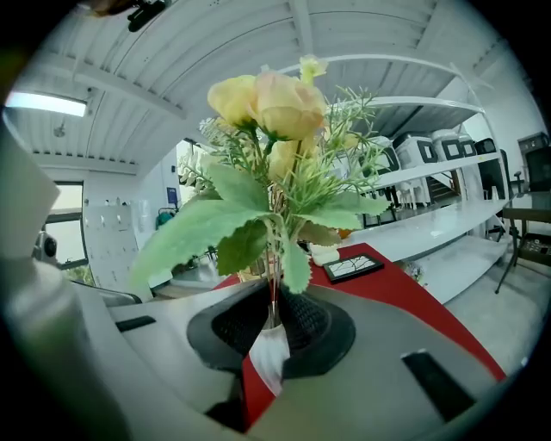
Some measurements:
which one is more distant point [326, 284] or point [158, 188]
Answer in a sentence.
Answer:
The more distant is point [158, 188].
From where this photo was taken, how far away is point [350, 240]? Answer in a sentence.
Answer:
The camera is 811 millimetres from point [350, 240].
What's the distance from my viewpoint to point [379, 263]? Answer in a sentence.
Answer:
That's 285 millimetres.
